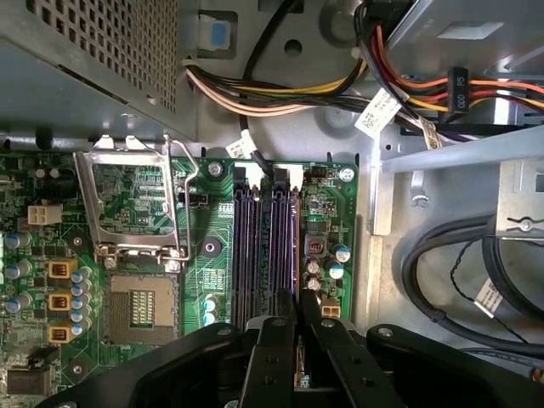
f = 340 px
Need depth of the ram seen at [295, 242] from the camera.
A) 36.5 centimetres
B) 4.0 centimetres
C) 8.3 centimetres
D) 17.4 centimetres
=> D)
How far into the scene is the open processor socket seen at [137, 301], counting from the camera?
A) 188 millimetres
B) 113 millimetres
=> A)
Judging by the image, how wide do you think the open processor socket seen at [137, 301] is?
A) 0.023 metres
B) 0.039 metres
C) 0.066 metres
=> B)
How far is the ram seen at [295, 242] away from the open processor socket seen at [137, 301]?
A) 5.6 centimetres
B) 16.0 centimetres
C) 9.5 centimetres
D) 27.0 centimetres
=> C)
